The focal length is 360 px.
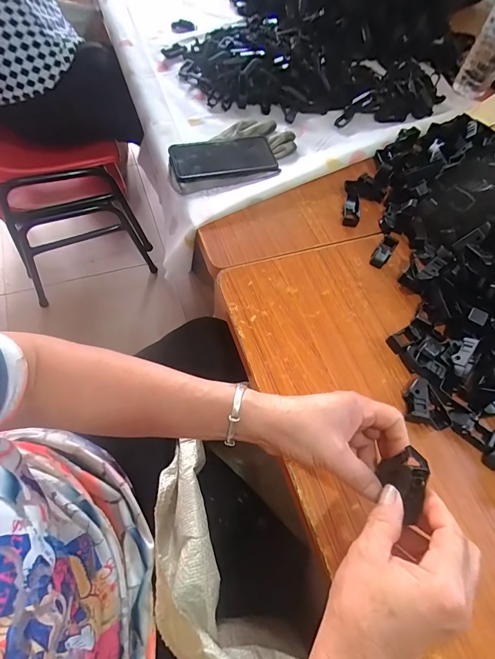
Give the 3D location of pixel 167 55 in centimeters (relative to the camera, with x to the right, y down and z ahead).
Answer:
(-15.5, -53.1, 70.3)

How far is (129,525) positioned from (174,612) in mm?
104

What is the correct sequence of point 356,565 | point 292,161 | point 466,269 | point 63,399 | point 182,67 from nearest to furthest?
point 356,565, point 63,399, point 466,269, point 292,161, point 182,67

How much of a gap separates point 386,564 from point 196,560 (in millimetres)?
220

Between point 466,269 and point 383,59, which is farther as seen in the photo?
point 383,59

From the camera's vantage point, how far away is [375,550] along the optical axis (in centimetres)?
25.4

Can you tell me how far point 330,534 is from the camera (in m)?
0.35

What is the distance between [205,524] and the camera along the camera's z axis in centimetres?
40.3

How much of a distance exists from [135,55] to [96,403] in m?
0.73

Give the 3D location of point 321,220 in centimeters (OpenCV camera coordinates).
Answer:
(11.2, -16.4, 54.5)

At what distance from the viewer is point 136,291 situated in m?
1.15

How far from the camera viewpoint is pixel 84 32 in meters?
0.92

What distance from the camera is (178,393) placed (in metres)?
0.32

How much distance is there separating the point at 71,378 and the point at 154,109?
53.3 cm

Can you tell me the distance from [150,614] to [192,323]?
1.248 ft

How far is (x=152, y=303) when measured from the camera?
3.790ft

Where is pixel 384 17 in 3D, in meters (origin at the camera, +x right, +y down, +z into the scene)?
(0.287, -0.653, 0.758)

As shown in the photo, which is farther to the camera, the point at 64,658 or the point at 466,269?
the point at 466,269

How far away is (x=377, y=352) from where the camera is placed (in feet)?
1.46

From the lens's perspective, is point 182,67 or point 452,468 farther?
point 182,67

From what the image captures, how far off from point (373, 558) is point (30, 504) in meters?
0.25

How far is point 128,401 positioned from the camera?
0.32m

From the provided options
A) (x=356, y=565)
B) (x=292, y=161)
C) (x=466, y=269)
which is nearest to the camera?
(x=356, y=565)
